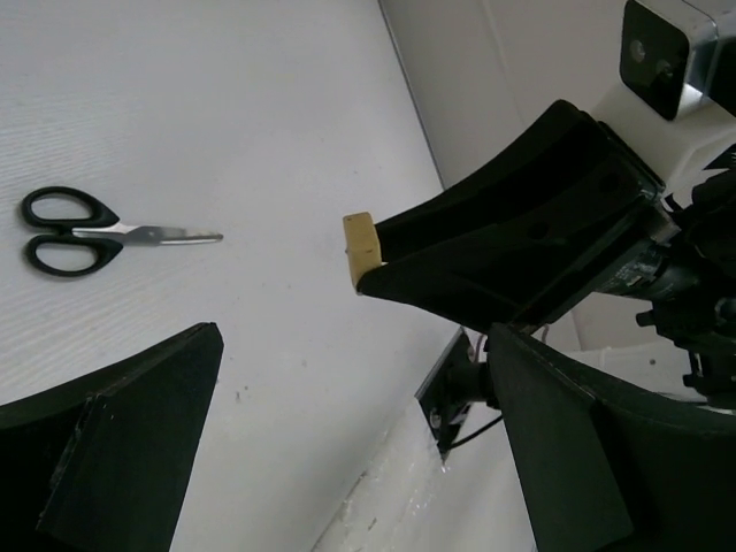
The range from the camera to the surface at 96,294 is 33cm.
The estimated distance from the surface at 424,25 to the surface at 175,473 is 86cm.
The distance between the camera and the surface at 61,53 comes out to 33cm.
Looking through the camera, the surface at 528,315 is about 22cm away.
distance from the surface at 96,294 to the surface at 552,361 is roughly 33cm
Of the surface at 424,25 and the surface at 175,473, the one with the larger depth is the surface at 424,25.
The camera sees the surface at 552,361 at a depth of 10cm.
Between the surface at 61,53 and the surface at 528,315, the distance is 38cm.
